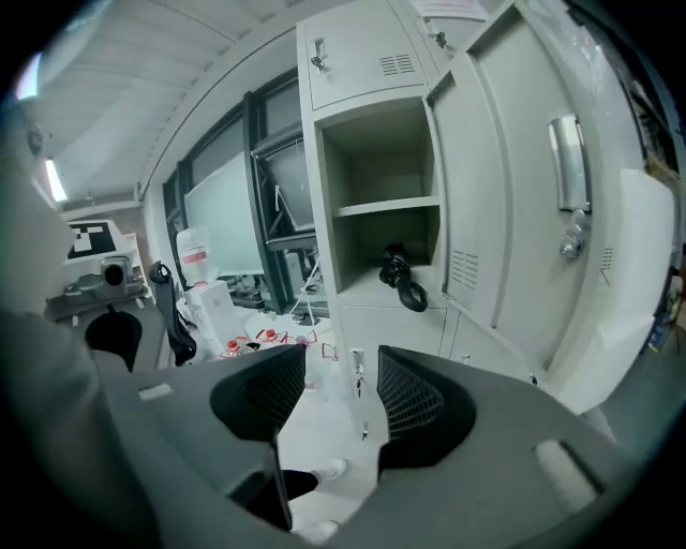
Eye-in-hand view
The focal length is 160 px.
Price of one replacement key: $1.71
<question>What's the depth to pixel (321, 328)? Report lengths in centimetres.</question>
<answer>107.5 cm</answer>
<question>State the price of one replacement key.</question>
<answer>$1.71</answer>
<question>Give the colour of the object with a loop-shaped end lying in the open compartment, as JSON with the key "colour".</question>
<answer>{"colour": "black"}</answer>
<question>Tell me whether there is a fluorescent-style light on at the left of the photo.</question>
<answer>Yes, a light is on at the left.</answer>
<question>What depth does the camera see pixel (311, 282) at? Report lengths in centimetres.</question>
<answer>149.5 cm</answer>
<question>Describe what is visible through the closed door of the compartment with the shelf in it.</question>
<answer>That compartment's door is open, not closed.</answer>
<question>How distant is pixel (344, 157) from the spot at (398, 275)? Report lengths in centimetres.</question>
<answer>47.3 cm</answer>
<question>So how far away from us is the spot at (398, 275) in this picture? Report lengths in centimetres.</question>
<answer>35.8 cm</answer>
